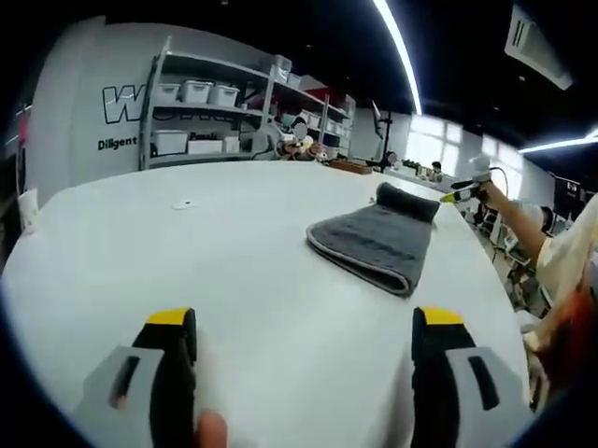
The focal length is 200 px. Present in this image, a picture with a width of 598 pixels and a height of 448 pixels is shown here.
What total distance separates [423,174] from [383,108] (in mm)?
3027

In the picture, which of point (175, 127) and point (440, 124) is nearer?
point (175, 127)

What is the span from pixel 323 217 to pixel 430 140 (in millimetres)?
6014

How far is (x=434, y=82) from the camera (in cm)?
262.7

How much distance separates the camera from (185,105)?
141.5cm

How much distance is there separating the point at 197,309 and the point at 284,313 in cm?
7.2

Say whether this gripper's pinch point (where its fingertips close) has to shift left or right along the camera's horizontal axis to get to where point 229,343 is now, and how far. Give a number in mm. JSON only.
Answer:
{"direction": "left", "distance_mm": 48}

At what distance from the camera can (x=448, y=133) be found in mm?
4054

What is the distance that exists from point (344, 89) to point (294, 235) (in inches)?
215.12

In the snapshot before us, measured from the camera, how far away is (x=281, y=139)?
152.1cm

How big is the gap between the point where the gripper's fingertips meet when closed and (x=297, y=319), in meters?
0.032

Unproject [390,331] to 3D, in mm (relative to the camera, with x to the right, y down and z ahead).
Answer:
(73, 91, 137)

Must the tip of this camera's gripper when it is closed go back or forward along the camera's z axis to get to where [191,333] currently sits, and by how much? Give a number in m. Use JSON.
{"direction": "back", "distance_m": 0.042}

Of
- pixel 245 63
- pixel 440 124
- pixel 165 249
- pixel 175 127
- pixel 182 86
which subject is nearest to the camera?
pixel 165 249

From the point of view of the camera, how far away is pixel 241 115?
100.89 inches

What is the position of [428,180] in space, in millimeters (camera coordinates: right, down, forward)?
(2335, -815, 3080)

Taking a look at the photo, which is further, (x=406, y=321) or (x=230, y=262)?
(x=230, y=262)

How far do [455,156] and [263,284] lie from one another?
619.8cm

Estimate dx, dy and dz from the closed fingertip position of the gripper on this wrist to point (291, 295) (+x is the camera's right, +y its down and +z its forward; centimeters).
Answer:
(-0.8, 1.4, 4.6)

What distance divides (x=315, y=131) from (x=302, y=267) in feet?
12.606

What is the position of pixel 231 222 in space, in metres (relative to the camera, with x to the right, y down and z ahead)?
(-0.112, -0.003, 0.296)

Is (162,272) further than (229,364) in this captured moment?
Yes

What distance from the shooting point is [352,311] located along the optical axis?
0.522 ft

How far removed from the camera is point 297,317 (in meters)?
0.146

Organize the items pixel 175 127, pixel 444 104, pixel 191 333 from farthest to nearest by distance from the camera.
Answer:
1. pixel 444 104
2. pixel 175 127
3. pixel 191 333

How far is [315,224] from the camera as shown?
0.303m

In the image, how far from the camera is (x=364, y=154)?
5452 mm
